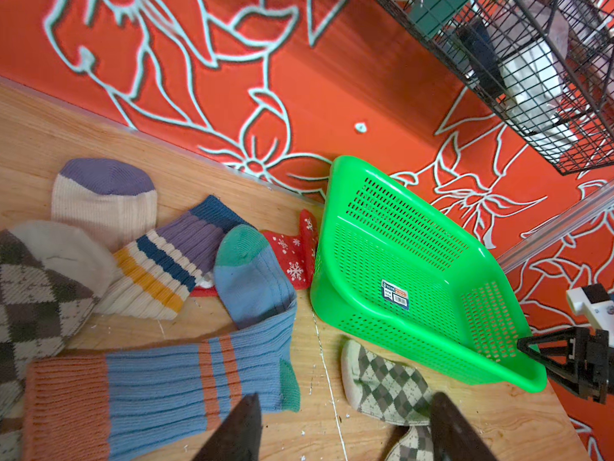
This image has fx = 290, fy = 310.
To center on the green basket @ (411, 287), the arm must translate right.
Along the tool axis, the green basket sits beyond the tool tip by 34.9 cm.
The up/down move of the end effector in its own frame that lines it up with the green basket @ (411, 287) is 19.4 cm down.
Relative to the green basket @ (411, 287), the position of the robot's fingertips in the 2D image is lower.
